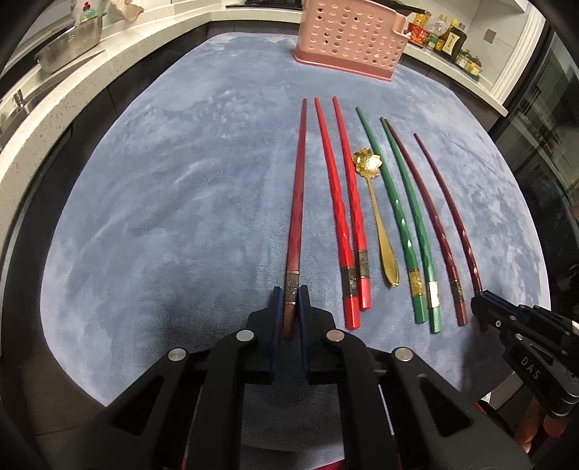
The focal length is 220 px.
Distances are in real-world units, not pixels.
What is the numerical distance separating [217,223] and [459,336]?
0.208m

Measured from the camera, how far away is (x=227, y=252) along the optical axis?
0.451 ft

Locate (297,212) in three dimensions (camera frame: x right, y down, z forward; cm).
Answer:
(0.5, -1.6, 15.6)

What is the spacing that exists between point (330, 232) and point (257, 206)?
0.054 m

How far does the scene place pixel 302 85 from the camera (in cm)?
24.4

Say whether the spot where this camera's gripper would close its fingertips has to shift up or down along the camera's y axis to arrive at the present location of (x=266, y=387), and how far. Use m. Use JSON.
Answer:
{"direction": "down", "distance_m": 0.052}

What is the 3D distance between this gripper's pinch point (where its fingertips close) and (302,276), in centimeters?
1.4

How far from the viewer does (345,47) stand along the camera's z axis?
0.847ft

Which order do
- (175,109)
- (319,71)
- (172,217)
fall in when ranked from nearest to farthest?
(172,217) → (175,109) → (319,71)

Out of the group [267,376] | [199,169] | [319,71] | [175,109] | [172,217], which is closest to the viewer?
[267,376]

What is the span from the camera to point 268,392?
103 mm

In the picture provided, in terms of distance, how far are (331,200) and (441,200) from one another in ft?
0.416

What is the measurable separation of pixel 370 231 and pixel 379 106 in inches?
8.10

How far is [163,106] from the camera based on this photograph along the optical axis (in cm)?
19.9

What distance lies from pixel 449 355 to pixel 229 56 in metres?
0.480

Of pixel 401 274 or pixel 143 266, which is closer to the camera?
pixel 143 266

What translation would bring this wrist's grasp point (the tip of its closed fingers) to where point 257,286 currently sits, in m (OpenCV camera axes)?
(-0.019, -0.004, 0.000)

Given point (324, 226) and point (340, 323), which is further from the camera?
point (324, 226)

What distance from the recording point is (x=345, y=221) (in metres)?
0.156

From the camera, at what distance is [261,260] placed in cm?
13.8

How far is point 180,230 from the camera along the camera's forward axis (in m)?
0.139

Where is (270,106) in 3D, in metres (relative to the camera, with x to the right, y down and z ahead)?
(-0.022, -0.139, 0.212)

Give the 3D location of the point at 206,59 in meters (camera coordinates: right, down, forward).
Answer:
(-0.141, -0.294, 0.268)

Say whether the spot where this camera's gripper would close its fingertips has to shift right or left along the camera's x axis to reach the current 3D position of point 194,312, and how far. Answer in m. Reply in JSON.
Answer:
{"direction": "left", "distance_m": 0.056}

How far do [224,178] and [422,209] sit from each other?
17.3cm

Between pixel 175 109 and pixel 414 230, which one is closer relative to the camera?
pixel 414 230

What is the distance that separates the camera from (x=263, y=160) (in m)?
0.174
